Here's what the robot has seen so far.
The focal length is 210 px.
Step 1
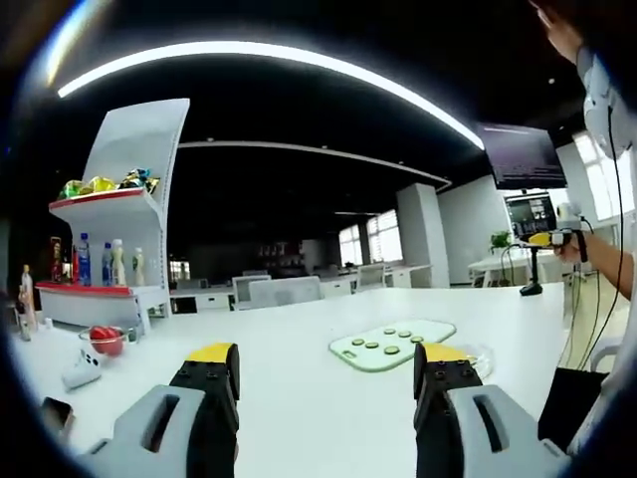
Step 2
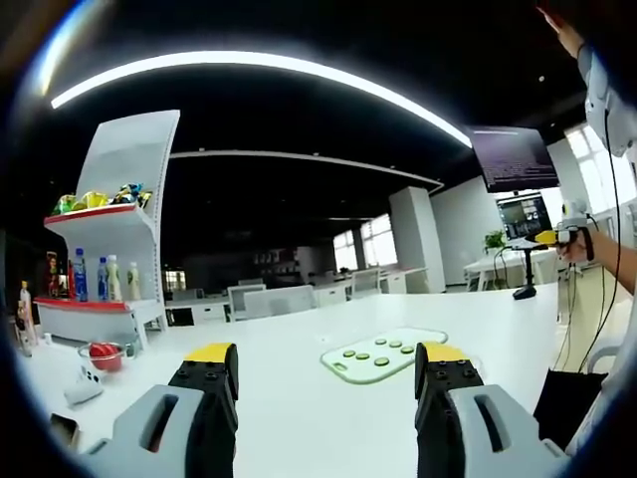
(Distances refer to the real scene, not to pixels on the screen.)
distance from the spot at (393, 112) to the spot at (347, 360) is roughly 3.02 m
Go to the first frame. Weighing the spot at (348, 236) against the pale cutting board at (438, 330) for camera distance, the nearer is the pale cutting board at (438, 330).
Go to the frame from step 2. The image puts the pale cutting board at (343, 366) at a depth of 0.38 m.
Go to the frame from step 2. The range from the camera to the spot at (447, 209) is 4.64 m.
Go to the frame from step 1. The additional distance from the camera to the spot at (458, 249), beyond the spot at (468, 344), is 4.13 m.
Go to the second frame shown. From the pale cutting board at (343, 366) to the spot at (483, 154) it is 1.00 m.
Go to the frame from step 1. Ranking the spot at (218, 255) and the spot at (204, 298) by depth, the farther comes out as the spot at (218, 255).
